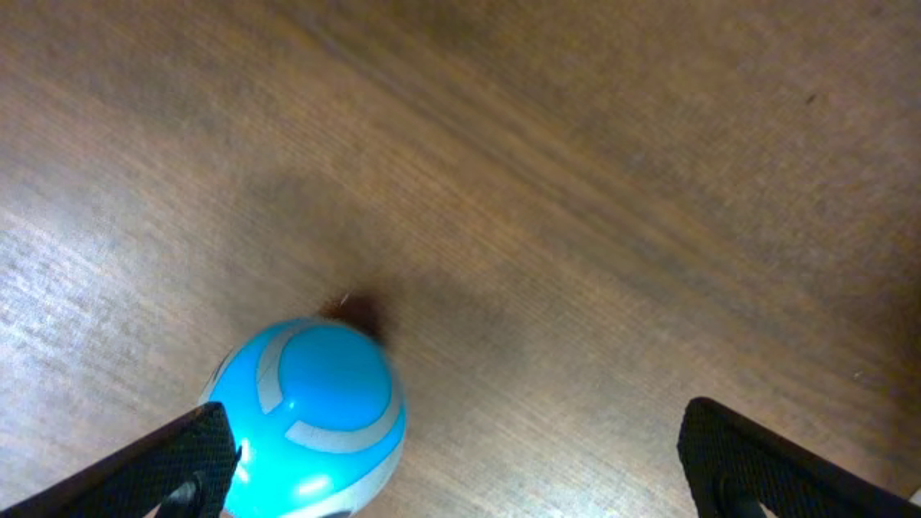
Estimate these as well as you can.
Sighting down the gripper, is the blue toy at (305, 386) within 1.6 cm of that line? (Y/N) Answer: N
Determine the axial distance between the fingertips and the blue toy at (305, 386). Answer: 2.2 cm
